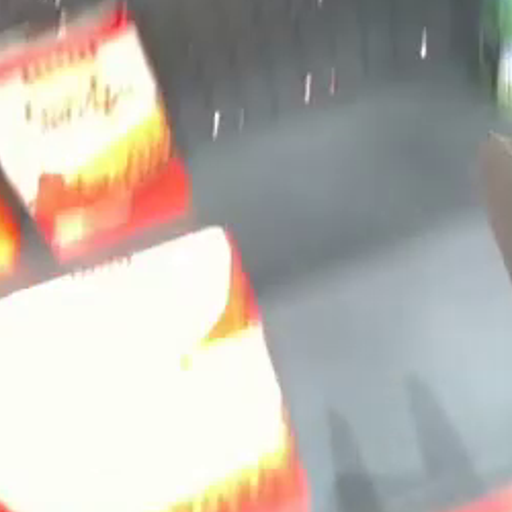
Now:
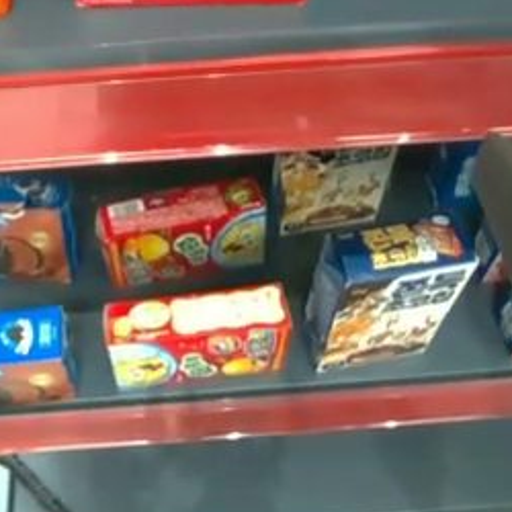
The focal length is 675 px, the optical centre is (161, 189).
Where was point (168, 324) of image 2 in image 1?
out of view
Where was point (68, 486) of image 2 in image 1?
out of view
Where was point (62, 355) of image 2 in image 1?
out of view
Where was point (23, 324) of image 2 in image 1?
out of view
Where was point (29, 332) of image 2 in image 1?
out of view
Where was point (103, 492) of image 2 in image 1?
out of view
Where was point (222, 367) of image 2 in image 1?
out of view
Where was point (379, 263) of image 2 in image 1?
out of view
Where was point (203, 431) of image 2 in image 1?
out of view
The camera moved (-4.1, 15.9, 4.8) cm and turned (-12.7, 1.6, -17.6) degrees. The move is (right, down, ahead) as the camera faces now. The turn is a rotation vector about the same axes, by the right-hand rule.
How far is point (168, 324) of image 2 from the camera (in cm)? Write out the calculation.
In image 1: out of view, so can't triangulate
Depth ≈ 54.1 cm
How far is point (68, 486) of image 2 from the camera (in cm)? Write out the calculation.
In image 1: out of view, so can't triangulate
Depth ≈ 92.3 cm
